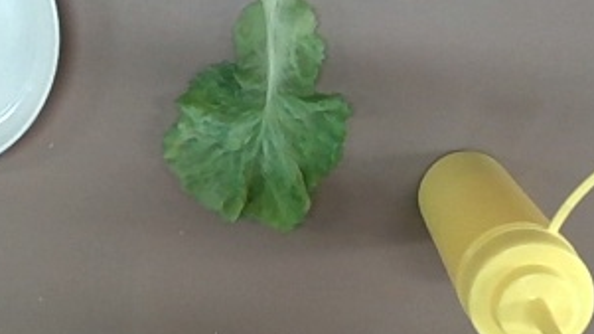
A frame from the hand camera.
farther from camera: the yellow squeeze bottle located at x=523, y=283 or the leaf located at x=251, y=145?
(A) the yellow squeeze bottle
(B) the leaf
B
